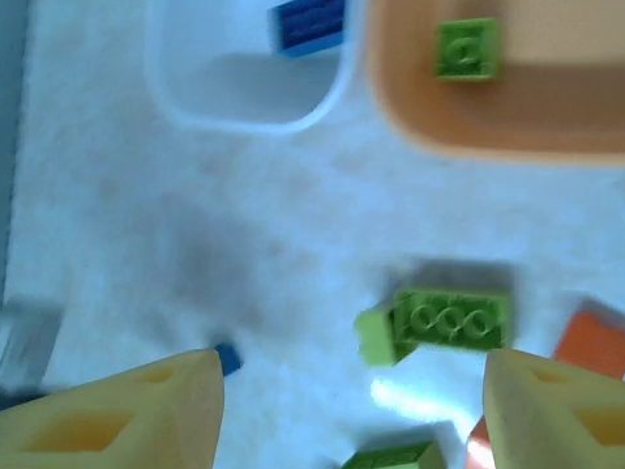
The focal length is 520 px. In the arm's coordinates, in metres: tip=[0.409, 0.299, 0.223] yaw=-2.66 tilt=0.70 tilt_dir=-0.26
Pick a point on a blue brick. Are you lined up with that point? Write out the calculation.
Blue brick: at (312, 18)
Spot straight below the gripper: (560, 245)
Error right in the picture ≈ -0.145 m
Error up in the picture ≈ 0.140 m
Picture right, in the arm's axes = (cos(yaw), sin(yaw)) = (cos(-2.66), sin(-2.66)) = (-0.886, -0.463)
Picture up, in the arm's axes = (-sin(yaw), cos(yaw)) = (0.463, -0.886)
Move = error right · picture right + error up · picture up = -0.145 · (-0.886, -0.463) + 0.140 · (0.463, -0.886) = (0.193, -0.057) m
New position = tip + move = (0.409, 0.299) + (0.193, -0.057) = (0.602, 0.242) m
Length of the move = √(0.193² + (-0.057)²) = 0.201 m
Lined up (within 0.02 m)? 0.201 ≥ 0.02, so no
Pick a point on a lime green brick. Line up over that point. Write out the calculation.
Lime green brick: at (469, 48)
Spot straight below the gripper: (560, 245)
Error right in the picture ≈ -0.042 m
Error up in the picture ≈ 0.107 m
Picture right, in the arm's axes = (cos(yaw), sin(yaw)) = (cos(-2.66), sin(-2.66)) = (-0.886, -0.463)
Picture up, in the arm's axes = (-sin(yaw), cos(yaw)) = (0.463, -0.886)
Move = error right · picture right + error up · picture up = -0.042 · (-0.886, -0.463) + 0.107 · (0.463, -0.886) = (0.087, -0.075) m
New position = tip + move = (0.409, 0.299) + (0.087, -0.075) = (0.496, 0.224) m
Length of the move = √(0.087² + (-0.075)²) = 0.115 m
Lined up already (within 0.02 m)? 0.115 ≥ 0.02, so no
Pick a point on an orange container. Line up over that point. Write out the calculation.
Orange container: at (546, 129)
Spot straight below the gripper: (560, 245)
Error right in the picture ≈ -0.006 m
Error up in the picture ≈ 0.063 m
Picture right, in the arm's axes = (cos(yaw), sin(yaw)) = (cos(-2.66), sin(-2.66)) = (-0.886, -0.463)
Picture up, in the arm's axes = (-sin(yaw), cos(yaw)) = (0.463, -0.886)
Move = error right · picture right + error up · picture up = -0.006 · (-0.886, -0.463) + 0.063 · (0.463, -0.886) = (0.034, -0.053) m
New position = tip + move = (0.409, 0.299) + (0.034, -0.053) = (0.443, 0.246) m
Length of the move = √(0.034² + (-0.053)²) = 0.063 m
Lined up already (within 0.02 m)? 0.063 ≥ 0.02, so no
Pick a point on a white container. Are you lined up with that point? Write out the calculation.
White container: at (245, 96)
Spot straight below the gripper: (560, 245)
Error right in the picture ≈ -0.222 m
Error up in the picture ≈ 0.100 m
Picture right, in the arm's axes = (cos(yaw), sin(yaw)) = (cos(-2.66), sin(-2.66)) = (-0.886, -0.463)
Picture up, in the arm's axes = (-sin(yaw), cos(yaw)) = (0.463, -0.886)
Move = error right · picture right + error up · picture up = -0.222 · (-0.886, -0.463) + 0.100 · (0.463, -0.886) = (0.243, 0.014) m
New position = tip + move = (0.409, 0.299) + (0.243, 0.014) = (0.652, 0.313) m
Length of the move = √(0.243² + 0.014²) = 0.243 m
Lined up (within 0.02 m)? 0.243 ≥ 0.02, so no
